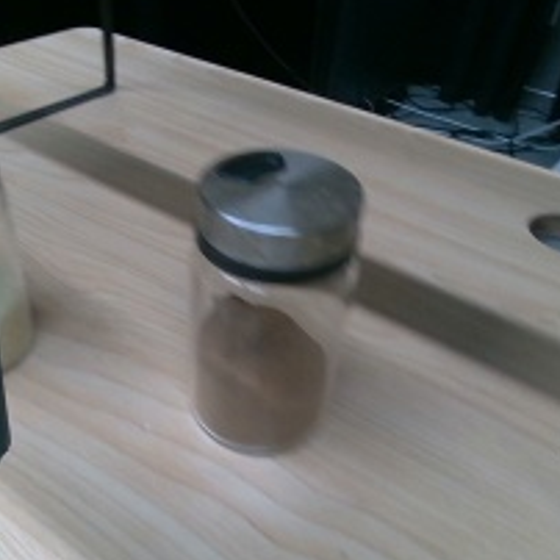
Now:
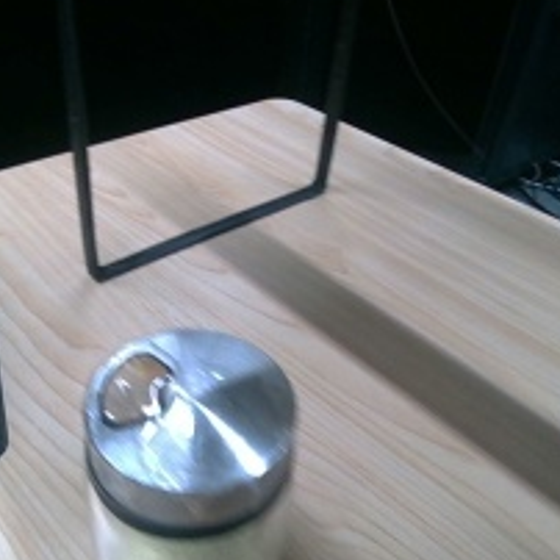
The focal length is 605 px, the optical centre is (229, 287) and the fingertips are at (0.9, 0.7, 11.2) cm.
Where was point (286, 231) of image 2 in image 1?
[77, 120]
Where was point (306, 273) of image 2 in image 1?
[91, 145]
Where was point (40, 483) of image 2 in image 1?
out of view
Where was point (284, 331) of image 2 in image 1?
[67, 184]
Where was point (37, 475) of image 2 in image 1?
out of view
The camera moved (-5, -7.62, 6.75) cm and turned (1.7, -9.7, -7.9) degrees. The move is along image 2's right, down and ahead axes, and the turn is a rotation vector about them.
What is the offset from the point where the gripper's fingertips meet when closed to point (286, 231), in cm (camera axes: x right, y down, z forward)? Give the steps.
Same point in image 1: (77, 120)
Lens distortion: small
Without the rotation = (77, 120) rotated by (-1.7, 9.7, 7.9) degrees = (205, 131)
Shift in y = 131 - 231 = -100 px
Pixels from centre = 131 - 287 = -156 px
Depth = (focal length × move down - pixels from centre × move ahead) / shift = (605 × (-7.62) - (-156) × 6.75) / (-100) = (-4610.1 - (-1053)) / (-100) = -3557.1 / (-100) = 35.6 cm
Right of the camera = (x - centre x) × depth / focal length = (286 - 229) × 35.6 / 605 = 3.4 cm
Down from the camera = (y - centre y) × depth / focal length = (231 - 287) × 35.6 / 605 = -3.3 cm
Offset = (right, down, depth) - fingertips = (3.4, -3.3, 35.6) - (0.9, 0.7, 11.2) = (2.5, -4.0, 24.4) cm
Is that point where the fingertips would close? no
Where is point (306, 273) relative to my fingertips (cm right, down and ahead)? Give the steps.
Same point in image 1: (91, 145)
Lens distortion: small
Without the rotation = (91, 145) rotated by (-1.7, 9.7, 7.9) degrees = (215, 156)
Shift in y = 156 - 273 = -117 px
Pixels from centre = 156 - 287 = -131 px
Depth = (focal length × move down - pixels from centre × move ahead) / shift = (605 × (-7.62) - (-131) × 6.75) / (-117) = (-4610.1 - (-884.25)) / (-117) = -3725.85 / (-117) = 31.8 cm
Right of the camera = (x - centre x) × depth / focal length = (306 - 229) × 31.8 / 605 = 4.0 cm
Down from the camera = (y - centre y) × depth / focal length = (273 - 287) × 31.8 / 605 = -0.7 cm
Offset = (right, down, depth) - fingertips = (4.0, -0.7, 31.8) - (0.9, 0.7, 11.2) = (3.1, -1.4, 20.6) cm
Is that point where the fingertips would close? no
